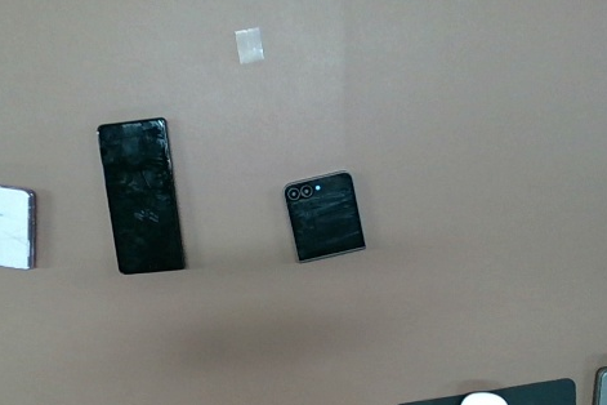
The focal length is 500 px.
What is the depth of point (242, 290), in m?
0.55
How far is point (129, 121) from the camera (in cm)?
50.0
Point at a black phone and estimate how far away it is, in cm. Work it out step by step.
Location: (134, 148)
Edges: (131, 122), (151, 271)
Span in pixels = √((151 - 131)² + (271 - 122)²) = 150 px
Actual span ≈ 15.5 cm
Depth = focal length · actual span / span in pixels = 500 · 15.5 / 150 = 51.7 cm
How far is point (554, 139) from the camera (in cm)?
49.7
